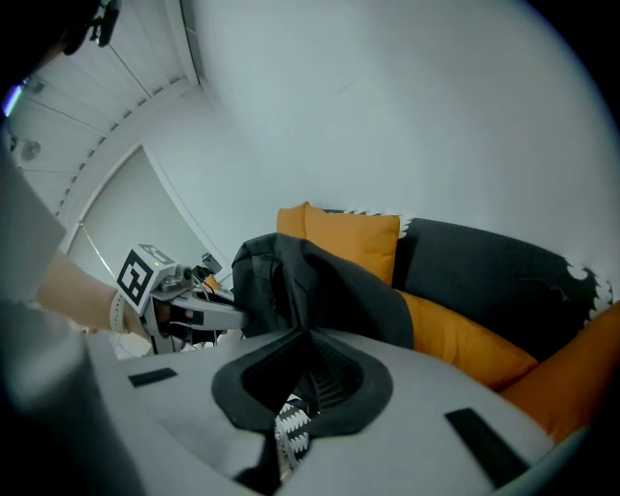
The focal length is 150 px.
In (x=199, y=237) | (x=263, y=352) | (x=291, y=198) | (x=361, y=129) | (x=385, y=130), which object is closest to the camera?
(x=263, y=352)

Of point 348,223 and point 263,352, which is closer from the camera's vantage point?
point 263,352

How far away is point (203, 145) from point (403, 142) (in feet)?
5.908

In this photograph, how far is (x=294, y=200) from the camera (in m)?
0.982

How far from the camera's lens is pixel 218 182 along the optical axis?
1.310 metres

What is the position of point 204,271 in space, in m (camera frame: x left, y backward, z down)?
(1.371, -1.646, 0.312)

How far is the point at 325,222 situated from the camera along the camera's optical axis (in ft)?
1.727

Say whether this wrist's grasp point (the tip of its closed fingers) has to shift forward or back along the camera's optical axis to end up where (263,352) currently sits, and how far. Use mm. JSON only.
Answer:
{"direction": "back", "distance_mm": 40}

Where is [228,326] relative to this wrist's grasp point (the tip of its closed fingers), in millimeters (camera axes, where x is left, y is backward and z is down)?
(97, -51, 47)

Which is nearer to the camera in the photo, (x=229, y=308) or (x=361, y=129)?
(x=229, y=308)

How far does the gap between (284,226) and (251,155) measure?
79.5 centimetres

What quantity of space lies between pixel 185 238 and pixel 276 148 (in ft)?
5.077

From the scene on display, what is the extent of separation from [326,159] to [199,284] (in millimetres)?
540

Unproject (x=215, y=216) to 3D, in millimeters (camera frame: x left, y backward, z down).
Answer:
(1025, -1400, -336)

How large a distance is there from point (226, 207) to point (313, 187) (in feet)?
3.863

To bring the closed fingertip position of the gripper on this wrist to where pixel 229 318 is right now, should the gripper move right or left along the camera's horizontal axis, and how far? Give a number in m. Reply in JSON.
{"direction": "left", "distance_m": 0.095}

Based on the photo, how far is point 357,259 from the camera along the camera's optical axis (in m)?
0.361

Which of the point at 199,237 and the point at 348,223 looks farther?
the point at 199,237

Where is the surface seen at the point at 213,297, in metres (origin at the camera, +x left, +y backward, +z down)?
(0.165, -0.215, 0.085)

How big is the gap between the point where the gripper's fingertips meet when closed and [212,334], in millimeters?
179

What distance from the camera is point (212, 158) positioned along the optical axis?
1.215 m

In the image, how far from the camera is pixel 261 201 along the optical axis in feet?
4.975

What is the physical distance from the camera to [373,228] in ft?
1.029

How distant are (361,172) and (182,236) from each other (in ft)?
6.443

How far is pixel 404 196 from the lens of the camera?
32.3 cm

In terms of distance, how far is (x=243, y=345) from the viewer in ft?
0.236

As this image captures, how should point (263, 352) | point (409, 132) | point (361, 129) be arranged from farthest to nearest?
point (361, 129) > point (409, 132) > point (263, 352)
